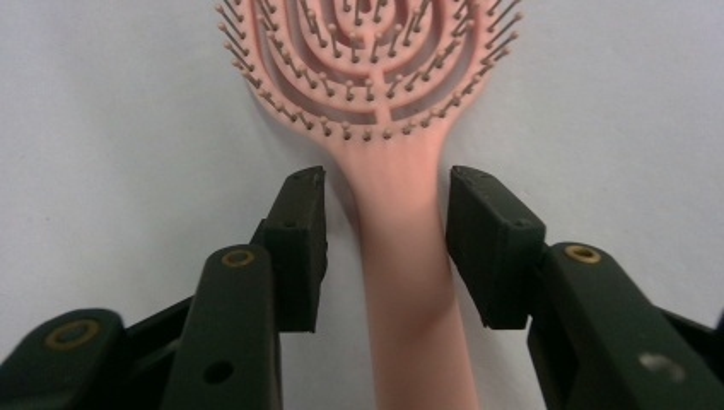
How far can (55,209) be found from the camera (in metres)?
0.115

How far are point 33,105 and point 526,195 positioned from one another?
6.03 inches

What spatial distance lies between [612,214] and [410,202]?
0.068 meters

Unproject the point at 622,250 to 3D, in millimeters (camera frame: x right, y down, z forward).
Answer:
(81, 14, 115)

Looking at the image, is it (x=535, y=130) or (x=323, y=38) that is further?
(x=535, y=130)

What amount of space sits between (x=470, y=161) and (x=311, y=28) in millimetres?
59

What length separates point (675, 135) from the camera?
0.367 feet

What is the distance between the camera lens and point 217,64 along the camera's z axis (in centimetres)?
11.1

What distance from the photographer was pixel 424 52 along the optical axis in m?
0.094

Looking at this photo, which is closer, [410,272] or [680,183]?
[410,272]

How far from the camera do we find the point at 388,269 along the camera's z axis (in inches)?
3.68

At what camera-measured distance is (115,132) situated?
113 millimetres

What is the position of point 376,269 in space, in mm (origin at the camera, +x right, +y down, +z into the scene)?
(4, 16, 95)

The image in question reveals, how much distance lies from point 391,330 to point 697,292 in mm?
100

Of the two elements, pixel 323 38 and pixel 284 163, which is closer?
pixel 323 38

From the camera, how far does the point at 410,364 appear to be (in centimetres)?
9.3

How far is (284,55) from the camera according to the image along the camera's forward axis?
0.299 ft

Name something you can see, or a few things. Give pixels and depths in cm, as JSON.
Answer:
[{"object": "brush", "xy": [402, 197], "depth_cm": 9.3}]
